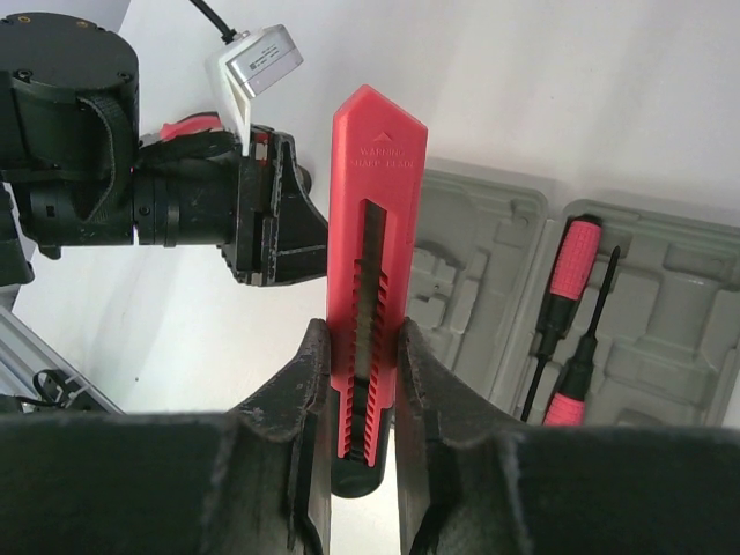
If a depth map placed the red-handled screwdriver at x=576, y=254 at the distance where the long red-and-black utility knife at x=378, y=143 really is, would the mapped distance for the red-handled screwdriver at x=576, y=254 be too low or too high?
too low

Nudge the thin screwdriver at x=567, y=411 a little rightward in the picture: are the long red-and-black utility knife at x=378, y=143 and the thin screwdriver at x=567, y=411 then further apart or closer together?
further apart

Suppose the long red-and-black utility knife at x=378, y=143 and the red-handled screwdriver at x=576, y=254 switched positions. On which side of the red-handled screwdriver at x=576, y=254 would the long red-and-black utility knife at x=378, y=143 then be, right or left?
right

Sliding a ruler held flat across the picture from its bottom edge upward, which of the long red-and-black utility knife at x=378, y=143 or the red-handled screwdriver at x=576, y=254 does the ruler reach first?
the red-handled screwdriver

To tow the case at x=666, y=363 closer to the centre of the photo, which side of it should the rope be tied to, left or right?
left

